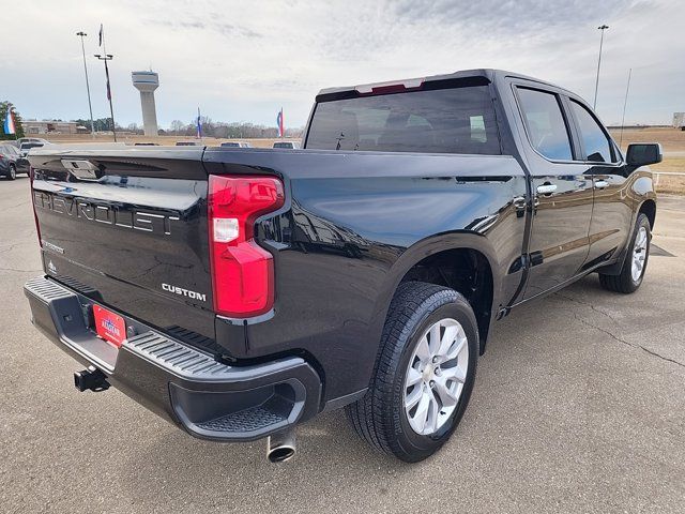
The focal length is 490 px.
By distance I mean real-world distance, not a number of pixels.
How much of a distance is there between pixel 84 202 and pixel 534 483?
2.40 m

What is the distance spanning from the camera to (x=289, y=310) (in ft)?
5.64

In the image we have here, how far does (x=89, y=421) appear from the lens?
273 centimetres

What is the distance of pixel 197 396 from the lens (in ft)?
5.45

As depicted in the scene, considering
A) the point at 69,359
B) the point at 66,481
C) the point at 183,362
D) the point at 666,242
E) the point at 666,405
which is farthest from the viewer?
the point at 666,242

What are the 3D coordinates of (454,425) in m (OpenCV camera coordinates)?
(0.58, 0.87, 2.53)

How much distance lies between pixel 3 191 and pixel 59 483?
1805 centimetres

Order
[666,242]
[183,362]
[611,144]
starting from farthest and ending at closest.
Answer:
[666,242] > [611,144] > [183,362]

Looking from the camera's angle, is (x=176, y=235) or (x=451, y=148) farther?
(x=451, y=148)

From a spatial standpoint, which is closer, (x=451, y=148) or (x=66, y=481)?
(x=66, y=481)

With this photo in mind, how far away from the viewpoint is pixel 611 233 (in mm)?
4172

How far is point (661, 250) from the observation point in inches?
290

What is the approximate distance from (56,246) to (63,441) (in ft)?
3.33

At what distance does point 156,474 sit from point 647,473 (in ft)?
7.55

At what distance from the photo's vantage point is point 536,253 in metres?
3.12

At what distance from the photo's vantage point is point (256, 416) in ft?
5.85

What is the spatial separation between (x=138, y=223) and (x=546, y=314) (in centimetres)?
379

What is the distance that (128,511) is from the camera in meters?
2.07

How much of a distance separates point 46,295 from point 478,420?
239 cm

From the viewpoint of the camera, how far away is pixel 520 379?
3.24m

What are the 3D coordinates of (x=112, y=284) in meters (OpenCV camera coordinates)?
(-1.01, 0.12, 2.17)

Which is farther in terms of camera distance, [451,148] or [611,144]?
[611,144]

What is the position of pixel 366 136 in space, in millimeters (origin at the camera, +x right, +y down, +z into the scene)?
(174, -870, 3539)
